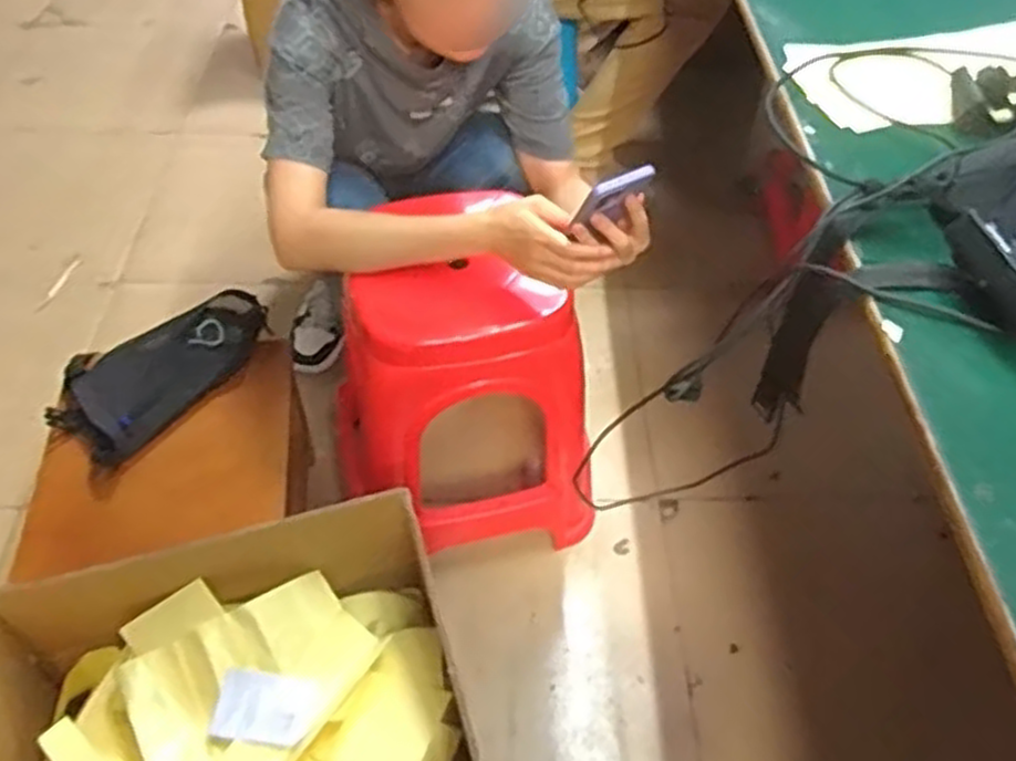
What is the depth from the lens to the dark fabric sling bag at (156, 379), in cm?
114.0
